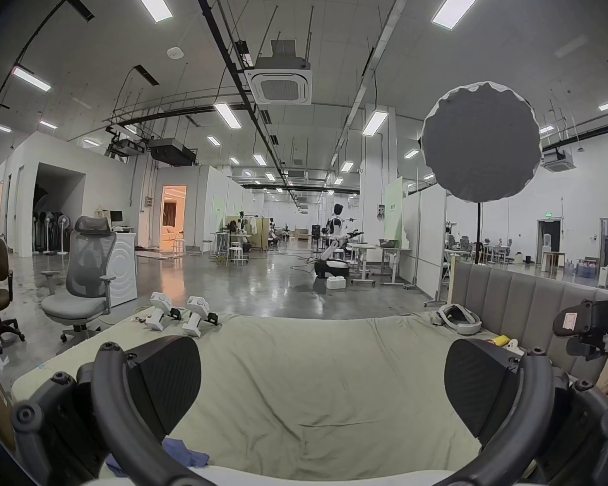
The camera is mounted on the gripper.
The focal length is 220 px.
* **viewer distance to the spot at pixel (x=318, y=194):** 814.7 cm
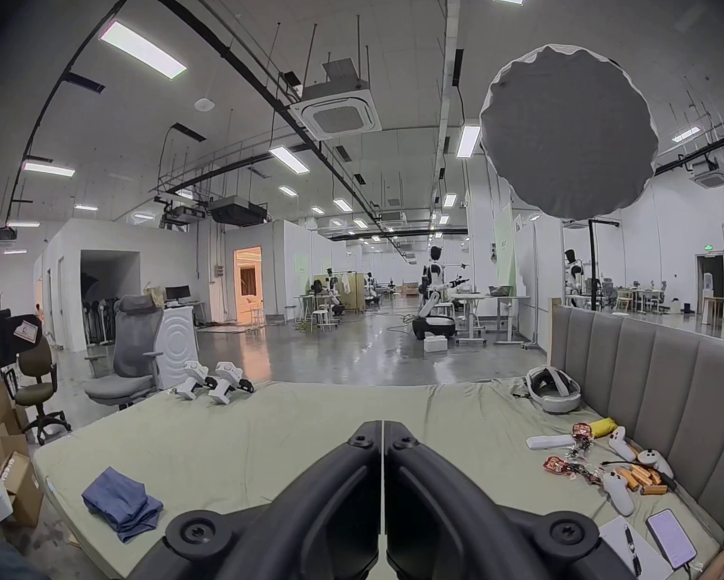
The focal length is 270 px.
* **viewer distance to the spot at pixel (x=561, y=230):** 219.1 cm
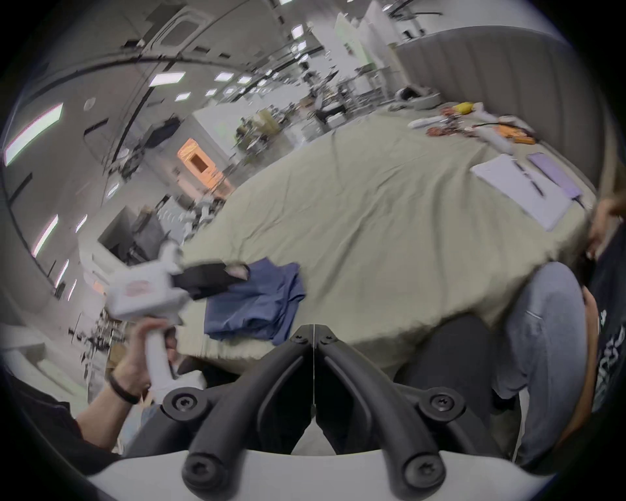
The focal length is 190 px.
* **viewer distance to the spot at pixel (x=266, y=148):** 543.3 cm
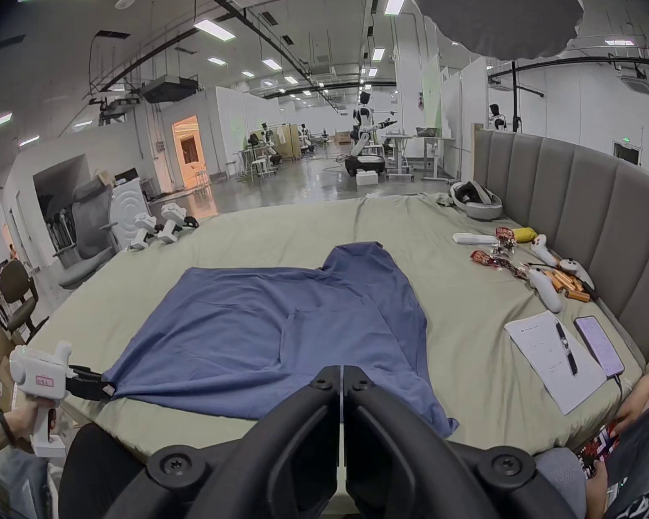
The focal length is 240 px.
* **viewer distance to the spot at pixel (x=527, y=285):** 43.1 cm
